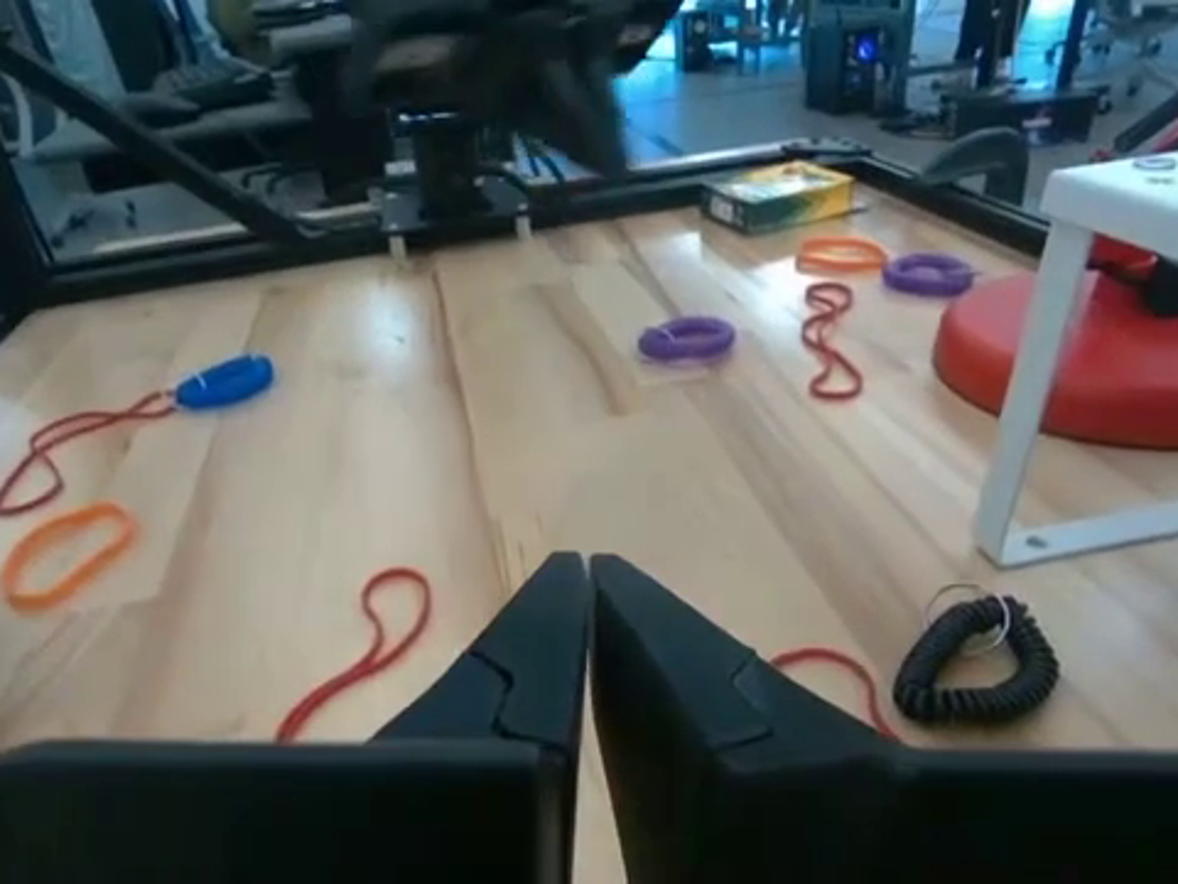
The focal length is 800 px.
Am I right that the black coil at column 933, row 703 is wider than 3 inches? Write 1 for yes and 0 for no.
0
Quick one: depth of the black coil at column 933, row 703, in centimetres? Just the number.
22.8
